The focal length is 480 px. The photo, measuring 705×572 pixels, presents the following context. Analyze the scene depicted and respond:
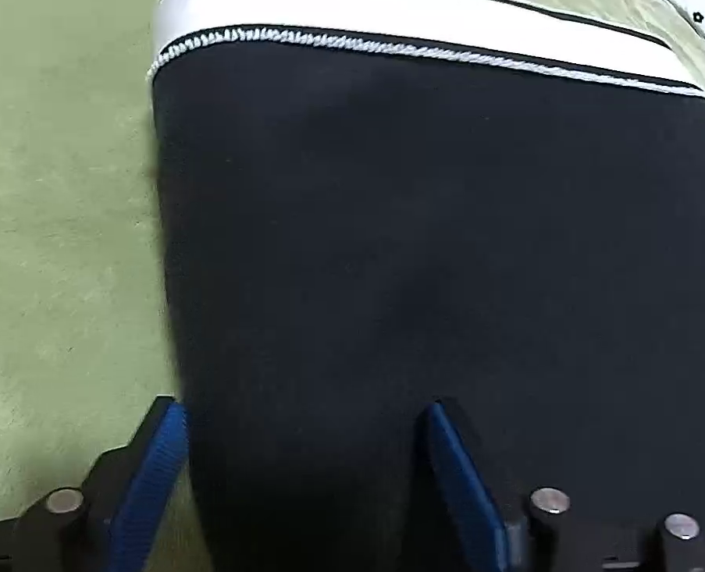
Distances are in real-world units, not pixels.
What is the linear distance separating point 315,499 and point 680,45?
79.4 cm

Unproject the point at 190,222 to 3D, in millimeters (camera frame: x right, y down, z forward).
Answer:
(-49, -20, 140)

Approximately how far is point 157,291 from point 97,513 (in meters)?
0.100

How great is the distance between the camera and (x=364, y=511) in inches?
4.46

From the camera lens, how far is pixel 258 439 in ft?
0.395

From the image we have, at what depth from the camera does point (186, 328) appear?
138 millimetres

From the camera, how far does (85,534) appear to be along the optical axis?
64 mm

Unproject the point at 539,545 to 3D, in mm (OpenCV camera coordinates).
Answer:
(33, 44, 70)

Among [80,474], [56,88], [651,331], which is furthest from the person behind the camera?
[56,88]

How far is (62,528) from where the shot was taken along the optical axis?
0.201ft

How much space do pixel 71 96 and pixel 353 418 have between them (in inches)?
7.42

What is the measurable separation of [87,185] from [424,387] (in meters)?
0.146

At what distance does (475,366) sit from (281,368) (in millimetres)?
52

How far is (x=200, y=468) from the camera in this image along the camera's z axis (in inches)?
4.92

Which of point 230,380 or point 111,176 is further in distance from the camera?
point 111,176

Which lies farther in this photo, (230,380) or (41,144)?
(41,144)

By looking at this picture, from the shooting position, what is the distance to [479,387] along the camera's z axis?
0.127m

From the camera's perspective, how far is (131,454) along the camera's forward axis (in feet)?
0.279

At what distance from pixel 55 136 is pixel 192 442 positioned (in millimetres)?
143

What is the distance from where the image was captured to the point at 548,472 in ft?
0.407

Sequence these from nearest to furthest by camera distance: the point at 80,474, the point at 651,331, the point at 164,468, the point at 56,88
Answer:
the point at 164,468
the point at 80,474
the point at 651,331
the point at 56,88

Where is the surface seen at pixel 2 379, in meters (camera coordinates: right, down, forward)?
(-0.113, 0.031, 0.124)

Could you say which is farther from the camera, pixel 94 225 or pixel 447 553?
pixel 94 225
